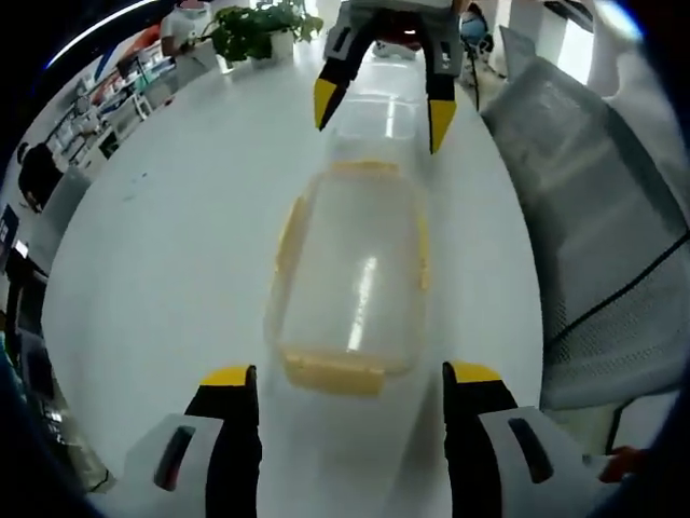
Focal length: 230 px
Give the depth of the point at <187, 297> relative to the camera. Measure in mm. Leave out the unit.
168
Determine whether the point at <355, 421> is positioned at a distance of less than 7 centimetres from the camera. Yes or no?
no
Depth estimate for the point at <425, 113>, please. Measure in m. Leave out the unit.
0.285
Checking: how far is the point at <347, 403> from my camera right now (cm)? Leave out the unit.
13.1
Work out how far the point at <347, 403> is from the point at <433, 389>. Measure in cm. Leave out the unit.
6.0
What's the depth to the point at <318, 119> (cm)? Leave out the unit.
17.6
